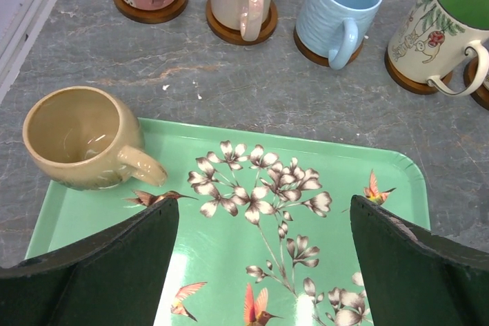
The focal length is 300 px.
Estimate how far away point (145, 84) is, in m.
0.399
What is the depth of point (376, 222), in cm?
11.3
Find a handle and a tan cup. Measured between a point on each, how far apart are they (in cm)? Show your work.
Handle: at (149, 173), depth ≈ 29.2 cm
Tan cup: at (82, 132), depth ≈ 33.2 cm
Offset in the image plane ≈ 10.2 cm
Depth offset = 33.2 - 29.2 = 4.0 cm
Straight-line distance = sqrt(offset in the image plane^2 + depth offset^2) = sqrt(10.2^2 + 4.0^2) = 11.0 cm
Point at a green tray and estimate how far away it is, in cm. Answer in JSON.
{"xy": [222, 257], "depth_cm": 33.6}
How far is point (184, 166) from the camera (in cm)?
36.5
